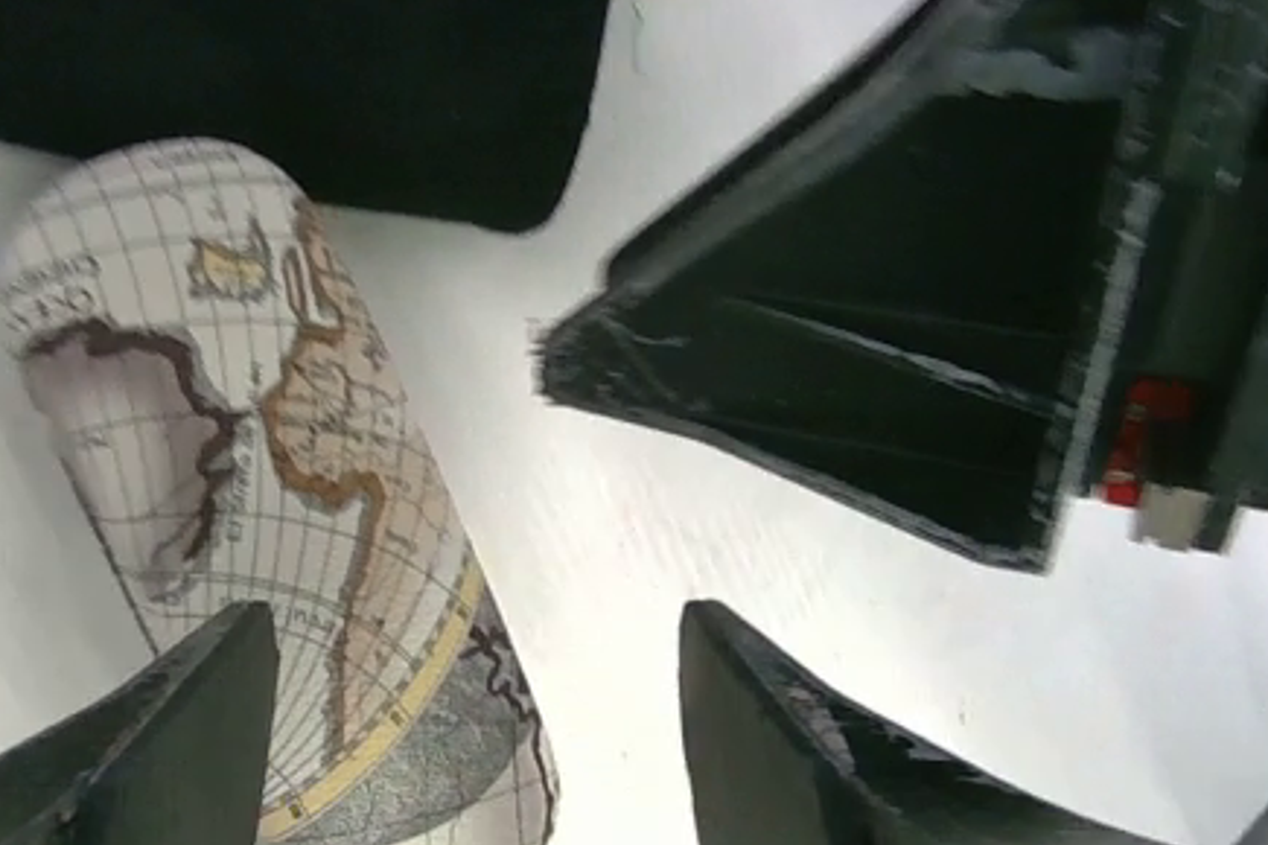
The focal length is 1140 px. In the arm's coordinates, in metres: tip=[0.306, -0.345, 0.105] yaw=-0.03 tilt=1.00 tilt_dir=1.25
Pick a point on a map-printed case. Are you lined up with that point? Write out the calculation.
Map-printed case: at (284, 543)
Where the gripper would land, going straight down: (353, 605)
Error right in the picture ≈ -0.012 m
Error up in the picture ≈ 0.011 m
Picture right, in the arm's axes = (cos(yaw), sin(yaw)) = (cos(-0.03), sin(-0.03)) = (1.000, -0.030)
Picture up, in the arm's axes = (-sin(yaw), cos(yaw)) = (0.030, 1.000)
Move = error right · picture right + error up · picture up = -0.012 · (1.000, -0.030) + 0.011 · (0.030, 1.000) = (-0.012, 0.011) m
Target = tip + move = (0.306, -0.345) + (-0.012, 0.011) = (0.294, -0.334) m
Distance to move = √((-0.012)² + 0.011²) = 0.016 m
Lined up (within 0.02 m)? 0.016 < 0.02, so yes
